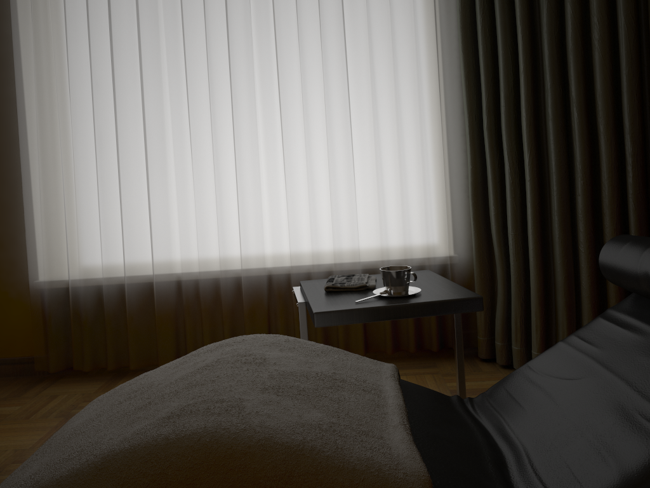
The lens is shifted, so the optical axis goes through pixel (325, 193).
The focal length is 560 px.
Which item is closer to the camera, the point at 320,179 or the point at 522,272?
the point at 522,272

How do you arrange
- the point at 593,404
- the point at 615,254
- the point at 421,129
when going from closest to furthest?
1. the point at 593,404
2. the point at 615,254
3. the point at 421,129

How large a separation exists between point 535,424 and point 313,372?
1.54 ft

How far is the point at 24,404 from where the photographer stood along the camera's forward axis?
244 centimetres

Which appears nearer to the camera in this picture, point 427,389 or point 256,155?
point 427,389

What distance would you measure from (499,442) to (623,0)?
167 cm

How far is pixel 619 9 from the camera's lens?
2.07 meters

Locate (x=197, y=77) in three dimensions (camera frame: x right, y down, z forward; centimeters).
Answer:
(-61, -55, 269)

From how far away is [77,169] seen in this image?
2687 mm

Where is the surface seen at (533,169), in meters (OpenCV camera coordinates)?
(0.85, -0.10, 2.30)

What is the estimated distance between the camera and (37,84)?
269 cm

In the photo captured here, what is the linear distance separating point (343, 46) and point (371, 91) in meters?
0.25

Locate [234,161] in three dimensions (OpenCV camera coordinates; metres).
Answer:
(-0.44, -0.15, 2.70)

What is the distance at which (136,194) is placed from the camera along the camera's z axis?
2.71 metres

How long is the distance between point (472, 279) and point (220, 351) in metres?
1.66

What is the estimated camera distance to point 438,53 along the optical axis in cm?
262

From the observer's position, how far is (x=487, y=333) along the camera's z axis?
2.57 metres

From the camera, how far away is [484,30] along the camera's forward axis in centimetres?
244

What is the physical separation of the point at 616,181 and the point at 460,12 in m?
0.99

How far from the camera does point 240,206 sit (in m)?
2.66

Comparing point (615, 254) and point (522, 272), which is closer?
point (615, 254)

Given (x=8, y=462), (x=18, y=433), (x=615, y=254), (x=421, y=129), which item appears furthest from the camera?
(x=421, y=129)

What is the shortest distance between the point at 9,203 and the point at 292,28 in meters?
1.66
